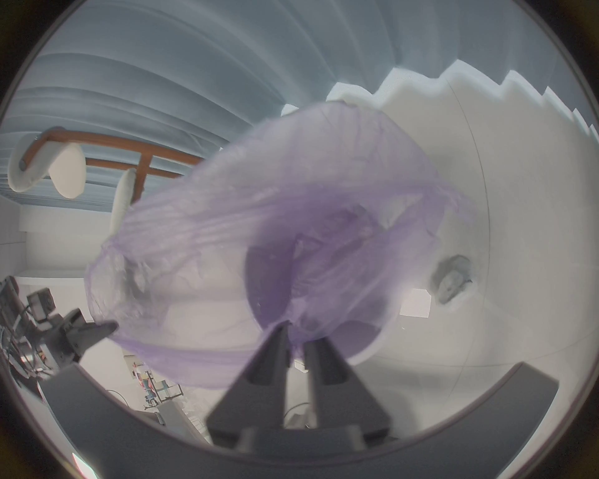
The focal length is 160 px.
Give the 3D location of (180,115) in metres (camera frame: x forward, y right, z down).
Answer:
(0.399, -0.416, -0.442)

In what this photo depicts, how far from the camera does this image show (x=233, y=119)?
1.669 ft

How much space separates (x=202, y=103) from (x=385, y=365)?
94.6 cm

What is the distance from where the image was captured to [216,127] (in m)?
0.517

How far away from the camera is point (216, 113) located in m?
0.453

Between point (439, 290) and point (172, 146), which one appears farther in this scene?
point (172, 146)

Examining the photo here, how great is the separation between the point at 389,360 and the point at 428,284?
0.207 meters

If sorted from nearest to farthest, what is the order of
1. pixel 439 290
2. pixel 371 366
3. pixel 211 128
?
pixel 439 290
pixel 371 366
pixel 211 128

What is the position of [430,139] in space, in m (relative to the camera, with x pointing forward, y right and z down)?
(0.272, 0.306, -0.237)

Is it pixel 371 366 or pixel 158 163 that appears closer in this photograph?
pixel 371 366

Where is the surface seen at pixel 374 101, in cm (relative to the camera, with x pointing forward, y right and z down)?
(34.0, 21.2, -39.2)

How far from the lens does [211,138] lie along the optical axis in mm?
571

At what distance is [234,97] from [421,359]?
843 millimetres

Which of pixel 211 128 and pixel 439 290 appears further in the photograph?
pixel 211 128

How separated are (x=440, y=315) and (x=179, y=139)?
3.582 ft

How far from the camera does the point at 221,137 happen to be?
1.889 ft

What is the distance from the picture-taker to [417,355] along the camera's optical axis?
0.270 meters

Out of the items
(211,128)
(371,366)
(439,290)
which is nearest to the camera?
(439,290)

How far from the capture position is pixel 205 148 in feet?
2.238

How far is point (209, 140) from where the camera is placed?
22.65 inches

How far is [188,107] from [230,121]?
168 mm

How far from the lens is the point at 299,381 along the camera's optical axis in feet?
1.468

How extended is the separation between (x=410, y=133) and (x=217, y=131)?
2.186ft
